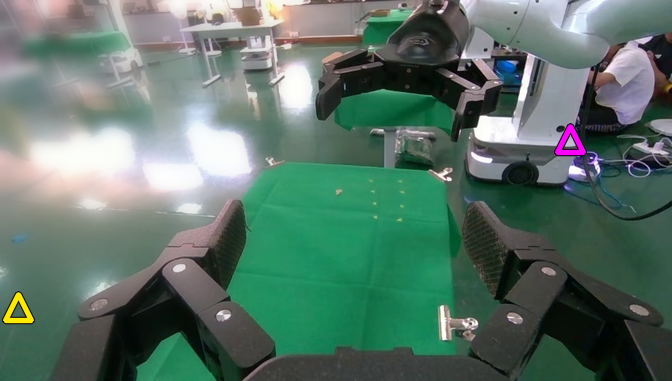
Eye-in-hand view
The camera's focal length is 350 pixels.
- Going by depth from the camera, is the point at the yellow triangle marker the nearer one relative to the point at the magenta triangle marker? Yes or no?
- Yes.
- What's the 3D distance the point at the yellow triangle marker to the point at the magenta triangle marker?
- Roughly 2.70 metres.
